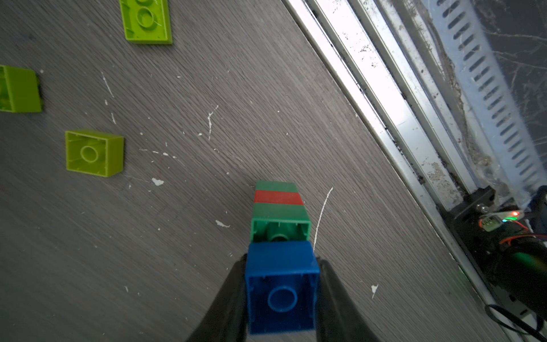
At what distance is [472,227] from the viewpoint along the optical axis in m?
0.22

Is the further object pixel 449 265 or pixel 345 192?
pixel 449 265

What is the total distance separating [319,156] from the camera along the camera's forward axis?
0.647 ft

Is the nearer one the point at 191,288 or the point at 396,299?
the point at 191,288

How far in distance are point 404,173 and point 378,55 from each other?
4.59 inches

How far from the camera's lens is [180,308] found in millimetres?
226

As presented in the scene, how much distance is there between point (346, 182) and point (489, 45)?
177 millimetres

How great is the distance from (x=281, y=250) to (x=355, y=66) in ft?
0.56

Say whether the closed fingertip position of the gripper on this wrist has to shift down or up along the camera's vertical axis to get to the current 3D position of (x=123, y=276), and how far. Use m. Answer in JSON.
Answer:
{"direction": "down", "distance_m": 0.066}

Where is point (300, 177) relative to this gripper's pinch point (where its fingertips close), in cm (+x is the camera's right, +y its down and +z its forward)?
(2.3, -3.9, 10.5)

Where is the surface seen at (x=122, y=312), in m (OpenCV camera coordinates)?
(-0.181, 0.160, 0.222)

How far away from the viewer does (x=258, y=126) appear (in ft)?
0.61

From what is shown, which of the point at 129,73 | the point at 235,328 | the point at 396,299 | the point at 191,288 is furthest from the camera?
the point at 396,299

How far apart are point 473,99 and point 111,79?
0.34 meters

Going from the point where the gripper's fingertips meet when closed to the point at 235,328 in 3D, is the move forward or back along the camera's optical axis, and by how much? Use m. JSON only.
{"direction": "back", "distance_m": 0.031}

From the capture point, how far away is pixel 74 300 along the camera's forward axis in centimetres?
21.5

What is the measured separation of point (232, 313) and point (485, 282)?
344 millimetres

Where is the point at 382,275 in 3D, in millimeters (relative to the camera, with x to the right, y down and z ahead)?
(129, 128, 236)

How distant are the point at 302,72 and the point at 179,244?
0.687 ft

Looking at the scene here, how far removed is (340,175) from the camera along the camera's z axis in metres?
0.20

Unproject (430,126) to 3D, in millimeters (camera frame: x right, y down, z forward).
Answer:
(157, -37, 197)

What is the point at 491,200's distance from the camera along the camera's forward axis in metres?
0.21

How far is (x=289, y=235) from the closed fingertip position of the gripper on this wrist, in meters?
0.02

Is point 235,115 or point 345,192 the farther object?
point 345,192

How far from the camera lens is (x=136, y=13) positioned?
15.2 cm

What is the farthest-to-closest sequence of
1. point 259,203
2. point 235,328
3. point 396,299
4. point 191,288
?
point 396,299, point 191,288, point 259,203, point 235,328

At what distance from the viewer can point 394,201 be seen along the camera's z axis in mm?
215
